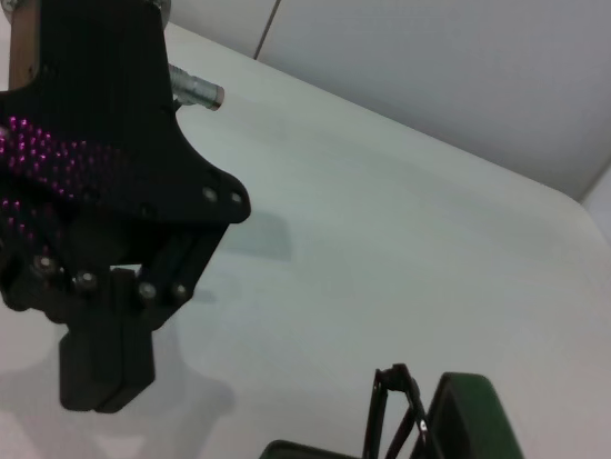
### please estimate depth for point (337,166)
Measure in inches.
Estimated at 24.0 in.

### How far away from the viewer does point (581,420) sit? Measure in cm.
About 46.4 cm from the camera.

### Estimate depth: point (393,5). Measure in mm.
I'd estimate 671 mm.

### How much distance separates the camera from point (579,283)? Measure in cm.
The depth is 64.3 cm.

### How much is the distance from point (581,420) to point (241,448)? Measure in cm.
It's about 26.4 cm.

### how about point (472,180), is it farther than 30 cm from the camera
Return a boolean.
True

